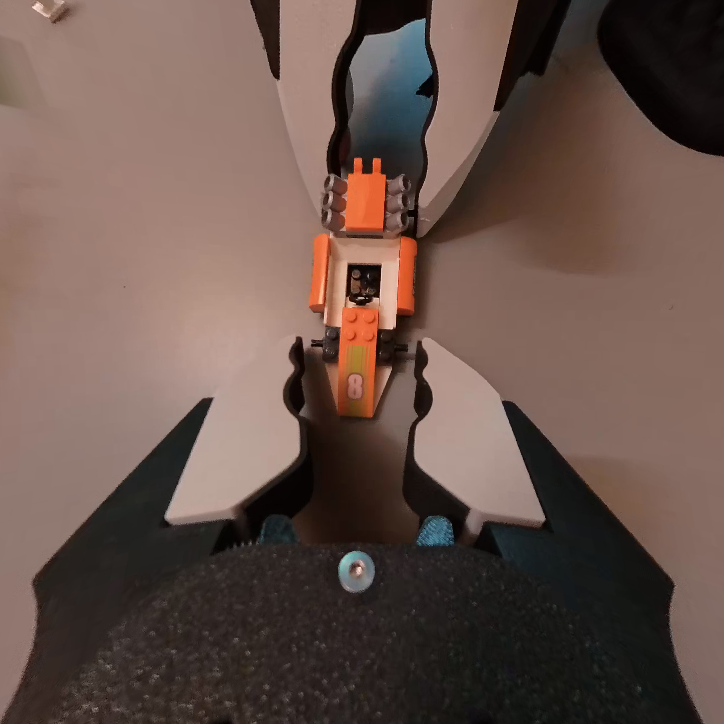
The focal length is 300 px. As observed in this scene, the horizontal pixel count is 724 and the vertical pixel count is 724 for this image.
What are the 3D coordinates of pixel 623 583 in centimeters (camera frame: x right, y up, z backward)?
(4.5, -3.8, -5.2)

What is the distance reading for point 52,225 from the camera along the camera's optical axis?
0.174 meters

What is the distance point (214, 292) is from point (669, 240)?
0.231m

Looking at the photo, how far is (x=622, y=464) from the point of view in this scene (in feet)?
0.434

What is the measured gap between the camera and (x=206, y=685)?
1.49 inches

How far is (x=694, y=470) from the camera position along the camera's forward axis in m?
0.130

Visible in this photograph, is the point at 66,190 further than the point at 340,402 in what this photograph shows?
Yes

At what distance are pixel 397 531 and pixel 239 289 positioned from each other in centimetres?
14.0

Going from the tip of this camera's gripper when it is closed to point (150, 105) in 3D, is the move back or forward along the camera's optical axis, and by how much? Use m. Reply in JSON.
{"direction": "forward", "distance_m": 0.043}

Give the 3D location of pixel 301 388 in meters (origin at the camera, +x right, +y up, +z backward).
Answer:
(-0.021, -0.009, -0.105)

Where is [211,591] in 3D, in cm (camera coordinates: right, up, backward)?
(-2.3, -3.5, -4.6)

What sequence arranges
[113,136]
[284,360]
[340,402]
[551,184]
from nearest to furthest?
[284,360] → [340,402] → [551,184] → [113,136]

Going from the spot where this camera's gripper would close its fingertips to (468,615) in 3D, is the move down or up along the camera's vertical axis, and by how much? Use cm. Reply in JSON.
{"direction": "down", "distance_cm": 4.6}

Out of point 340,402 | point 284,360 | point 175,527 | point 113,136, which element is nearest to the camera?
point 175,527

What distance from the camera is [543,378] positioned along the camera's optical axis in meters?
0.141

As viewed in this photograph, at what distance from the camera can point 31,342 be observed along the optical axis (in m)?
0.160

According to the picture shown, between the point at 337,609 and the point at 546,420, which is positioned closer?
the point at 337,609

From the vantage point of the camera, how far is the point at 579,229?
154mm

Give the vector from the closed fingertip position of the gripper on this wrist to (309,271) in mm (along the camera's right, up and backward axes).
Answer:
(-26, 38, -16)

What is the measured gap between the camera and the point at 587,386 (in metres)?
0.139

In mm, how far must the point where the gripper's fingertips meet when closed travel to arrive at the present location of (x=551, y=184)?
133

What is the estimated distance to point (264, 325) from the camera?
155 mm

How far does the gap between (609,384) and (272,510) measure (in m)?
0.153

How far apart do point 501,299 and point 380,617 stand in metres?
0.142

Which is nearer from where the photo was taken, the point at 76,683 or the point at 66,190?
the point at 76,683

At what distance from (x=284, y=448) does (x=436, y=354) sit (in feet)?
0.213

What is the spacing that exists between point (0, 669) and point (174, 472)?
6.61 inches
